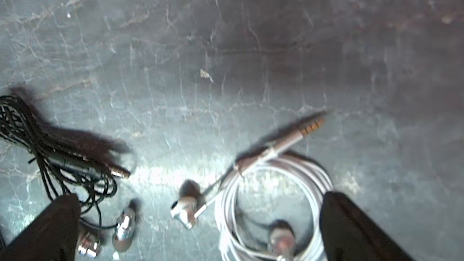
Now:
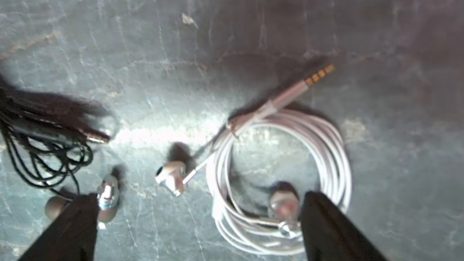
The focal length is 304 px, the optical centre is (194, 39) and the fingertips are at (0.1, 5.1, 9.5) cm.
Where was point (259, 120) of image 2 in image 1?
[262, 163]
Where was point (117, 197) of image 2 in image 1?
[133, 228]
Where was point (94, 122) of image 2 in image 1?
[117, 158]
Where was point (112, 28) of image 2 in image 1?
[140, 77]
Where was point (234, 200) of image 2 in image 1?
[238, 235]
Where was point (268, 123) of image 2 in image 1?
[270, 167]
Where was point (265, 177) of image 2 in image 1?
[266, 215]
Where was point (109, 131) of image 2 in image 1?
[129, 167]
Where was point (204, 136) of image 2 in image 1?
[214, 176]
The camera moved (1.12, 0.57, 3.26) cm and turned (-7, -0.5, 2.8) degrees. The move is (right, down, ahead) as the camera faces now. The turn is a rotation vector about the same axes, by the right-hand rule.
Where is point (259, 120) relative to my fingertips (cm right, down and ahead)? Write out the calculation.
Same point in image 1: (262, 163)
Lens distortion: small
Corrected for the turn = (262, 163) rotated by (7, 0.5, -2.8) degrees = (267, 118)
Parallax in x = 267 - 259 = 8 px, too small to triangulate
Depth ~ 14.1 cm
Right of the camera ~ 3.0 cm
Down from the camera ~ 3.5 cm
From the fingertips = (right, down, depth) - fingertips = (3.0, 3.5, 14.1) - (0.1, 5.1, 9.5) = (2.9, -1.6, 4.6) cm
If I closed now, would that point be between the fingertips? no
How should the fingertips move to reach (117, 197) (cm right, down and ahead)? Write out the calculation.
Same point in image 1: (133, 228)
Lens distortion: small
Corrected for the turn = (133, 228) rotated by (7, 0.5, -2.8) degrees = (147, 182)
Parallax in x = 147 - 117 = 30 px
Pixels from centre = 147 - 194 = -47 px
Depth = (focal length * move right - pixels from centre * move ahead) / parallax = (304 * 1.12 - (-47) * 3.26) / 30 = (340.48 - (-153.22)) / 30 = 493.7 / 30 = 16.5 cm
Right of the camera ~ -4.2 cm
Down from the camera ~ 7.9 cm
From the fingertips = (right, down, depth) - fingertips = (-4.2, 7.9, 16.5) - (0.1, 5.1, 9.5) = (-4.3, 2.8, 7.0) cm
If I closed now, would that point be between the fingertips? no
